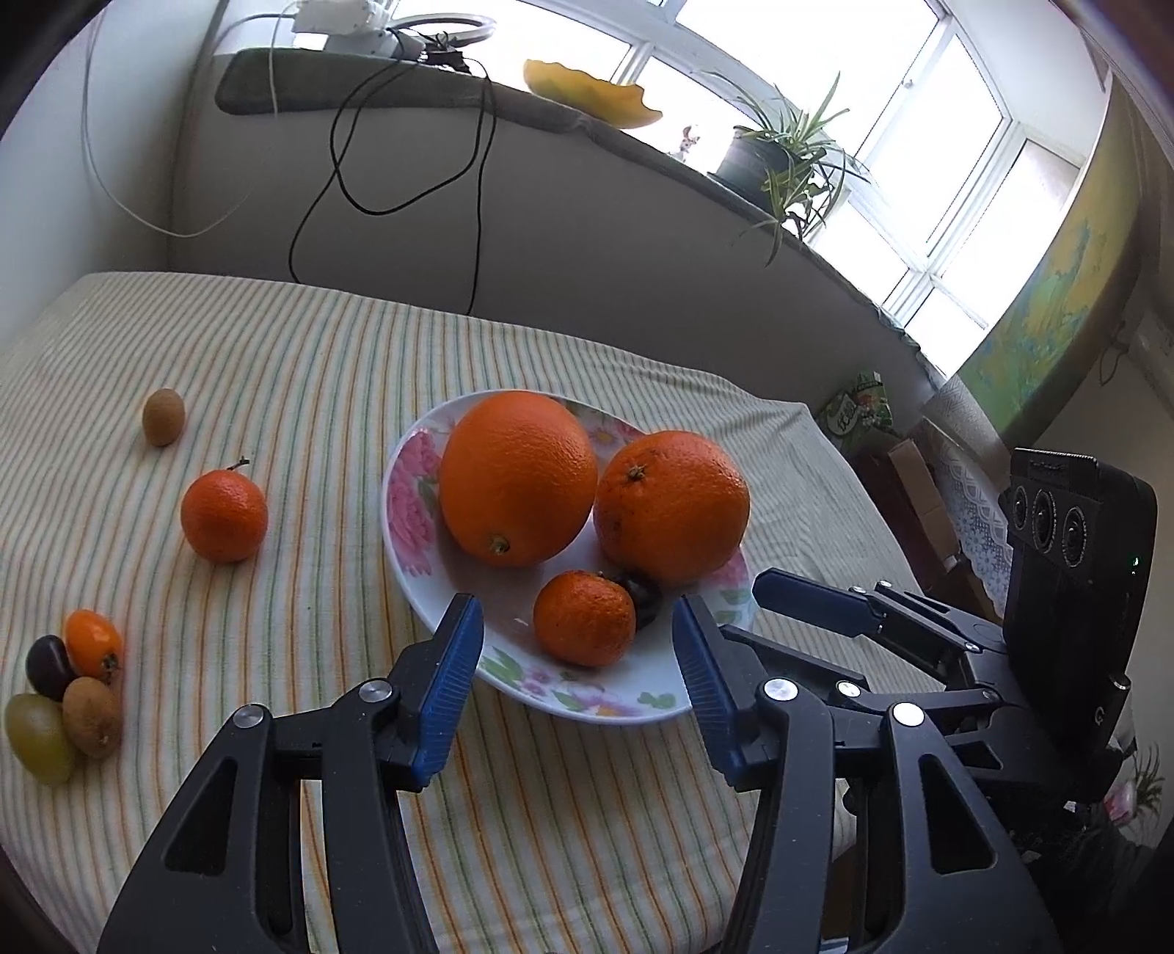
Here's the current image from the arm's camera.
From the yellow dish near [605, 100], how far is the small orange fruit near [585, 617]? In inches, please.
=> ~20.8 inches
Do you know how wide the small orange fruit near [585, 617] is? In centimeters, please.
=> ~3.8 centimeters
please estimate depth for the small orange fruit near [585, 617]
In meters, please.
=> ~0.151 meters
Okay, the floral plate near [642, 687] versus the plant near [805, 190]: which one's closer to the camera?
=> the floral plate
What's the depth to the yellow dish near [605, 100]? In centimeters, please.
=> ~36.9 centimeters
